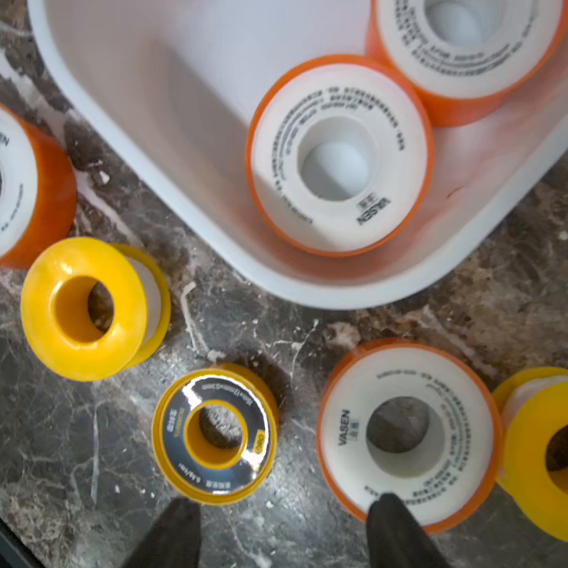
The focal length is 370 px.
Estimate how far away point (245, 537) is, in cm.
18.3
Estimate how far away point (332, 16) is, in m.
0.166
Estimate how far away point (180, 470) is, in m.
0.168
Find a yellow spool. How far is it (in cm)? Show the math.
Location: (86, 354)
Edge pixels: (83, 380), (106, 243)
Size in the image = √((106 − 83)² + (380 − 243)²) = 139 px
True size ≈ 5.6 cm
Depth = focal length × true size / size in the image = 370 × 5.6 / 139 = 14.9 cm
